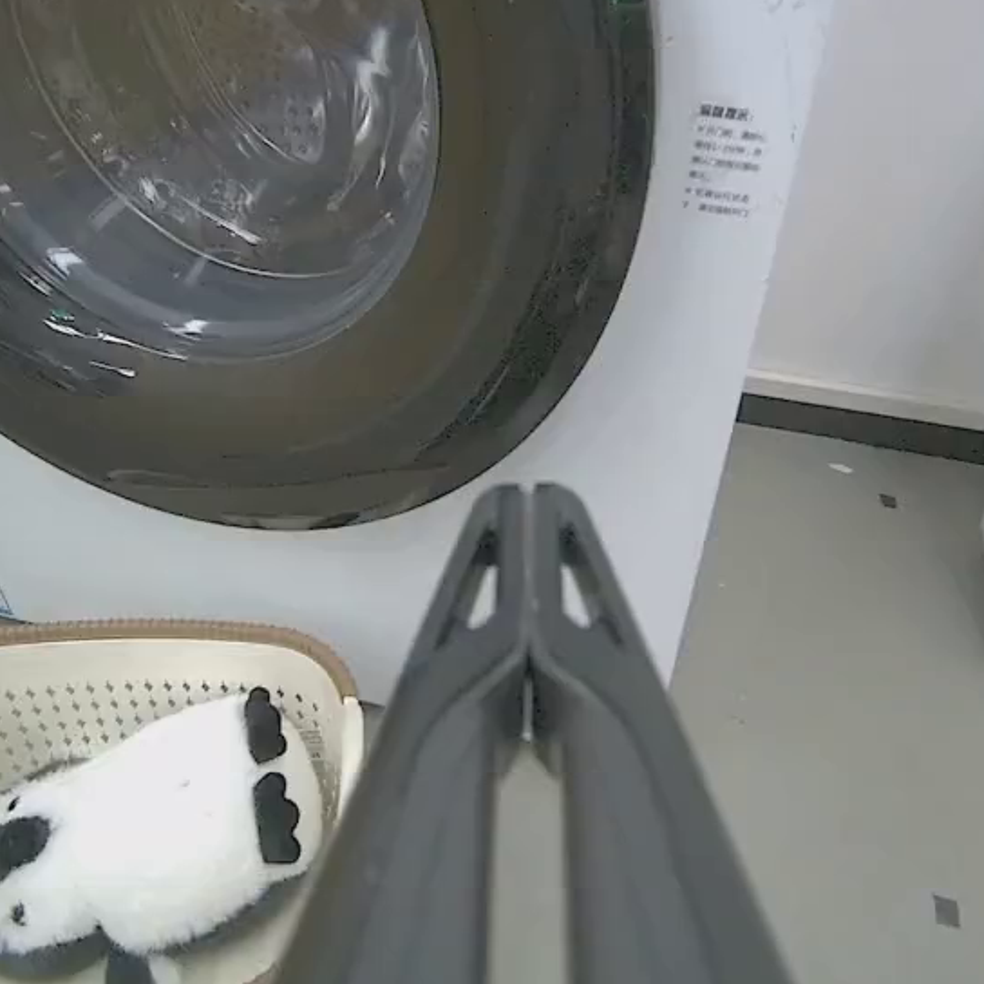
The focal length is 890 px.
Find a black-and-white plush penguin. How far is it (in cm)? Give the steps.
Position in the image: (125, 851)
Edge pixels: (97, 754), (180, 947)
Size in pixels = sqrt((180 - 97)^2 + (947 - 754)^2) = 210 px
Real size: about 12.2 cm
Distance = focal length * real size / size in pixels = 890 * 12.2 / 210 = 51.7 cm
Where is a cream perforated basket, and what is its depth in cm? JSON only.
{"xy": [13, 700], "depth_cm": 58.4}
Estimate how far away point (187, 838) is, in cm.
50.0
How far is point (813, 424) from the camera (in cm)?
102.7
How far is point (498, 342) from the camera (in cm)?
41.9
